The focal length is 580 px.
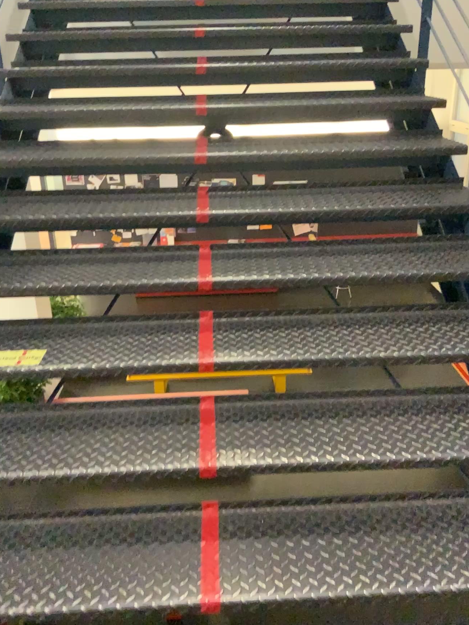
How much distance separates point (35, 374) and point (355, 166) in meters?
1.60

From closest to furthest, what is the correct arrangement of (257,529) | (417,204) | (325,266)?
(257,529) < (325,266) < (417,204)

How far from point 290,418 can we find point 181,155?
1.33m

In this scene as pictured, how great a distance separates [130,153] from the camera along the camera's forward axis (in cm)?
257

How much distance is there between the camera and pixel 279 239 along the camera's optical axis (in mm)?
2296

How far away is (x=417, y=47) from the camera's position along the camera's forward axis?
9.97 ft

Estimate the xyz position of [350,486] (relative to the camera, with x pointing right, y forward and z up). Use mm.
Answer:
(337, 1698, -506)

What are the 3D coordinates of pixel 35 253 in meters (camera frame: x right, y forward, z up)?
(-0.77, 2.24, 0.23)

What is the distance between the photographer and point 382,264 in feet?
7.01

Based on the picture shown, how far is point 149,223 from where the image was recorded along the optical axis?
2291 mm

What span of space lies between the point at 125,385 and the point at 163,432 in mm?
216

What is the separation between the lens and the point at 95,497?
171 cm

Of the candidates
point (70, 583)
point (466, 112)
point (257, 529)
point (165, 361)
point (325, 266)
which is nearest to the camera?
point (70, 583)

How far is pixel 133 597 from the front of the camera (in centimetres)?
146

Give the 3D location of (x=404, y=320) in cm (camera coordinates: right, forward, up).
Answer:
(60, 204, -3)

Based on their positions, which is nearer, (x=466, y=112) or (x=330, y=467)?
(x=330, y=467)

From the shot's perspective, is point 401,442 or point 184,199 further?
point 184,199

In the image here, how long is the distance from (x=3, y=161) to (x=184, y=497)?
1.65 m

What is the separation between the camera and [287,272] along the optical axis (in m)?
2.14

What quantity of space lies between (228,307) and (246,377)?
0.35 metres

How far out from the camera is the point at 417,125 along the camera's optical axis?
271 centimetres

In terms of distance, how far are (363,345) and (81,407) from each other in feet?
3.09

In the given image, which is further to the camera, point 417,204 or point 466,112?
point 466,112
